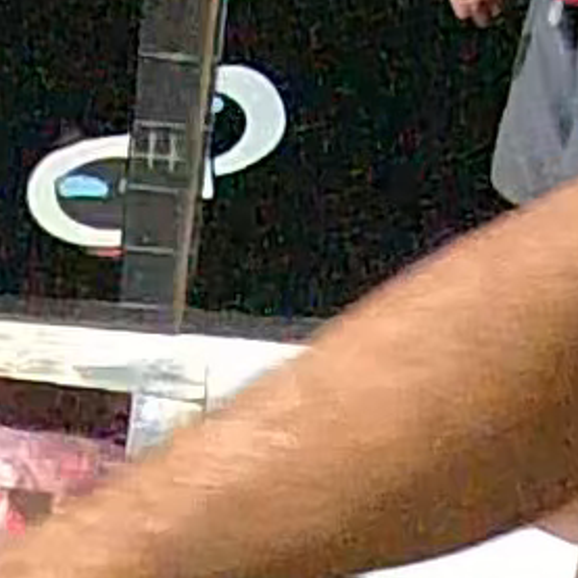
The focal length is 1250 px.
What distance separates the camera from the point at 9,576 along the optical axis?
38.4cm

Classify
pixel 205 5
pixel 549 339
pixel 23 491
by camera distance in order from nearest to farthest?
pixel 549 339 → pixel 23 491 → pixel 205 5

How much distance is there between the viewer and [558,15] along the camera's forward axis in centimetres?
112.8

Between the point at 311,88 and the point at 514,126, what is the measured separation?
50.4 centimetres

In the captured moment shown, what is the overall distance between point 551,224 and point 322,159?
4.555 ft

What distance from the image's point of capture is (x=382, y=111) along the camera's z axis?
174.1 cm

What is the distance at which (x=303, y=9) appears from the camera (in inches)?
63.30

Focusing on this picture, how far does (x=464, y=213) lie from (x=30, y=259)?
64.0 centimetres

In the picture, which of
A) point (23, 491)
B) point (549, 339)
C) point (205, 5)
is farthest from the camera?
point (205, 5)

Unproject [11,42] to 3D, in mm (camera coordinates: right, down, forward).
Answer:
(-343, -303, 1516)

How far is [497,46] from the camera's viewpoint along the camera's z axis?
1740 millimetres

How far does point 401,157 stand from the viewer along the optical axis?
1793mm

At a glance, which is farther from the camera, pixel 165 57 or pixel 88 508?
pixel 165 57

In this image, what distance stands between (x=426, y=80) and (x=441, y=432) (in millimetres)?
1416

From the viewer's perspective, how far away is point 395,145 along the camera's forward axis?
5.823ft

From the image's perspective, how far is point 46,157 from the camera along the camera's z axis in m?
1.650

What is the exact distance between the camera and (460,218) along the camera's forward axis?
6.119 ft

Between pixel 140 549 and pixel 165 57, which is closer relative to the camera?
pixel 140 549

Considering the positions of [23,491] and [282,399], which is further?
[23,491]

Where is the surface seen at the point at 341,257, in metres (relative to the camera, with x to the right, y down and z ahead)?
(0.077, -0.047, 1.866)

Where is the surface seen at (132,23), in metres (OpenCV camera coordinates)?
(-0.193, -0.326, 1.515)

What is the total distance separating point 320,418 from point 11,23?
1.220 metres

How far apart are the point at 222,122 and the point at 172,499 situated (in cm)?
132.4
